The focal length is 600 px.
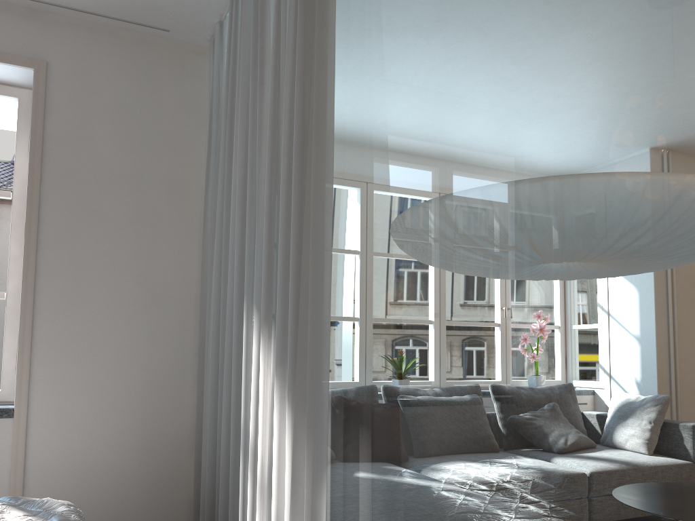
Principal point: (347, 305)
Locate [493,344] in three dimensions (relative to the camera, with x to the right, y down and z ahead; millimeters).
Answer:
(271, 73, 1118)

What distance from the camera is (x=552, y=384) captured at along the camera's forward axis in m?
0.98

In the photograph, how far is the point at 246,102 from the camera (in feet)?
8.08

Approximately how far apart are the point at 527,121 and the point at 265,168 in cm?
132

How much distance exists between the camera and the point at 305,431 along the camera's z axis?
1606 millimetres

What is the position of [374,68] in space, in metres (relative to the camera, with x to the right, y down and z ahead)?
(0.07, -0.64, 1.63)

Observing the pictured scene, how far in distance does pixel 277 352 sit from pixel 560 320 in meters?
1.08

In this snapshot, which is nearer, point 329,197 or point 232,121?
point 329,197

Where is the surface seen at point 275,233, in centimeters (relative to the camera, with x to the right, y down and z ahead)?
(-26, -26, 213)

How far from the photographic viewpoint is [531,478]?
101 centimetres

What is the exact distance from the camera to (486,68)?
1175 mm

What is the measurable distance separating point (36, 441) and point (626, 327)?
2849 millimetres

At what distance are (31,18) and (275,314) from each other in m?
2.19

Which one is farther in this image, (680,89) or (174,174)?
(174,174)

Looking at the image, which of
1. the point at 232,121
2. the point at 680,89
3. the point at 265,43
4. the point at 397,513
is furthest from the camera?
the point at 232,121

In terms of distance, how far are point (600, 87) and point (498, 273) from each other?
35 cm

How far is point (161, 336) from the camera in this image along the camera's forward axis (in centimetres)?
317

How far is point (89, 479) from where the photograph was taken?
117 inches

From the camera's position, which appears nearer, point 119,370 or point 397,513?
point 397,513

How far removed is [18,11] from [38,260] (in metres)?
1.25

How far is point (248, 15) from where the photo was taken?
251 centimetres

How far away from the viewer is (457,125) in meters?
1.26

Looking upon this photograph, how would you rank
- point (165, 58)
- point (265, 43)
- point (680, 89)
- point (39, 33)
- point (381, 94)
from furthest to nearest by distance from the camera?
point (165, 58), point (39, 33), point (265, 43), point (381, 94), point (680, 89)
